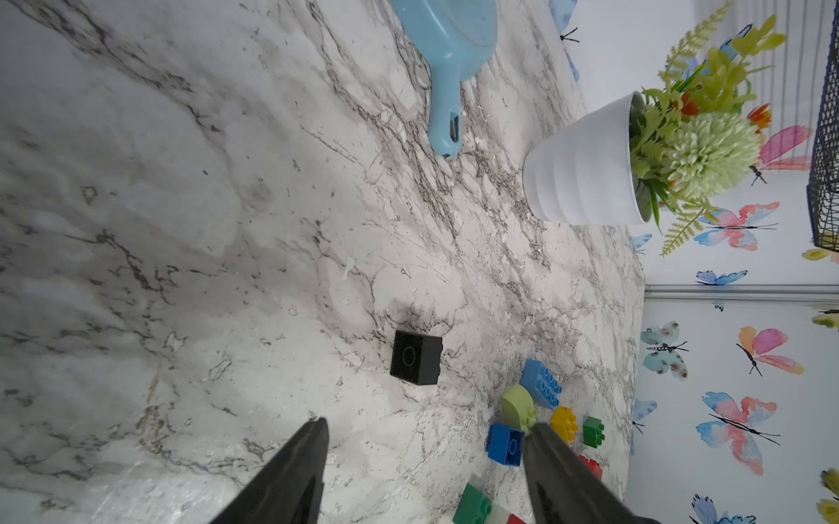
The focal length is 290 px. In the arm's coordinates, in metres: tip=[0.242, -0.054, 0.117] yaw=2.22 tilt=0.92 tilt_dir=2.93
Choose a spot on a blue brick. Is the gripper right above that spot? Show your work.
Blue brick: pixel (540, 383)
Spot straight below the gripper: (290, 370)
Gap right in the picture ≈ 0.273 m
Gap up in the picture ≈ -0.057 m
Picture right, in the arm's axes = (cos(yaw), sin(yaw)) = (cos(2.22), sin(2.22)) = (-0.605, 0.797)
Picture up, in the arm's axes = (-sin(yaw), cos(yaw)) = (-0.797, -0.605)
Move = gap right × picture right + gap up × picture up = 0.273 × (-0.605, 0.797) + (-0.057) × (-0.797, -0.605) = (-0.120, 0.252) m
New position = tip + move = (0.242, -0.054) + (-0.120, 0.252) = (0.122, 0.198) m
Length of the move = √((-0.120)² + 0.252²) = 0.279 m
Lined up (within 0.02 m)? 0.279 ≥ 0.02, so no
